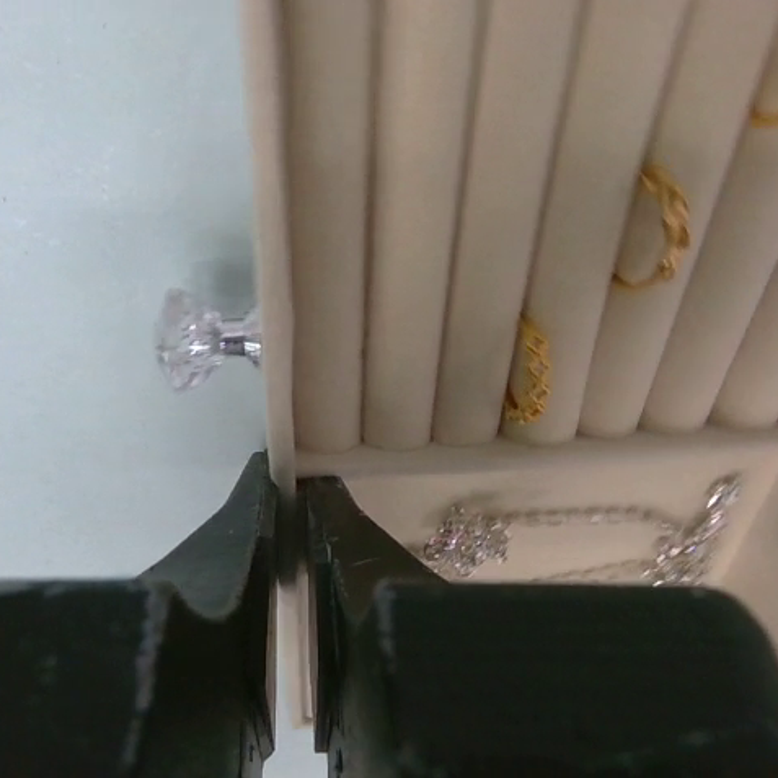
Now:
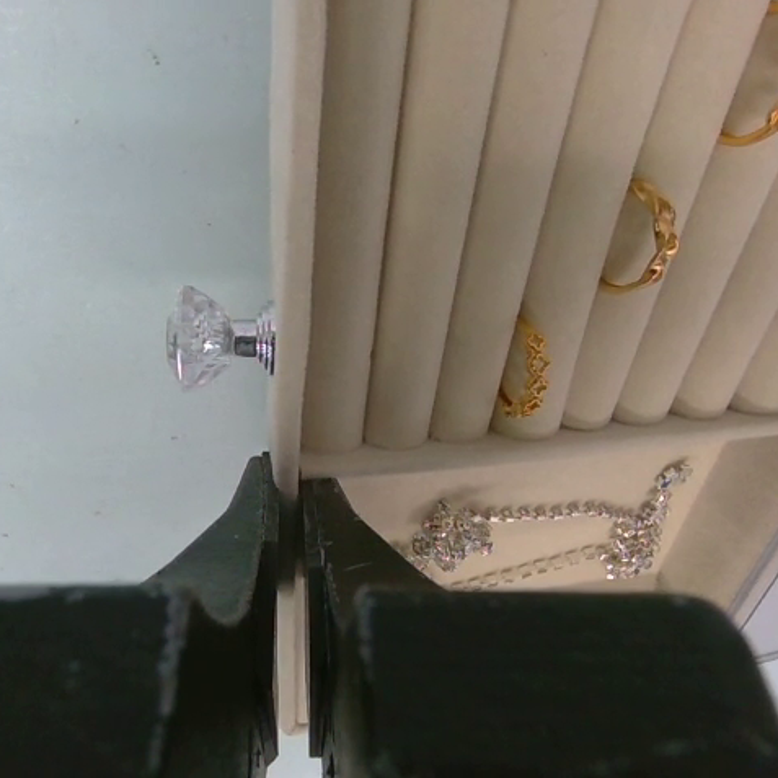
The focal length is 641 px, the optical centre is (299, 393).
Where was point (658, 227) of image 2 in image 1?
moved
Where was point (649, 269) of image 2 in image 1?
moved
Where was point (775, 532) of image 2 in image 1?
out of view
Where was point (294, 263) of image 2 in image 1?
moved
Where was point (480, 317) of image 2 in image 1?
moved
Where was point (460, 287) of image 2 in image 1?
moved
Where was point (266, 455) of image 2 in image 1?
on the gripper
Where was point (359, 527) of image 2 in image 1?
on the gripper
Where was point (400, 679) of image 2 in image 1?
on the gripper
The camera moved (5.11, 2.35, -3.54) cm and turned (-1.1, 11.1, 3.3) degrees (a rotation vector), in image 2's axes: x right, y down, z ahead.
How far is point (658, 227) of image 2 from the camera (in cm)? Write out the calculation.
Same point in image 1: it moved, so can't triangulate
Depth by eye ≈ 17.2 cm
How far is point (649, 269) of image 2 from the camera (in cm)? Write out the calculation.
Same point in image 1: it moved, so can't triangulate
Depth by eye ≈ 17.7 cm
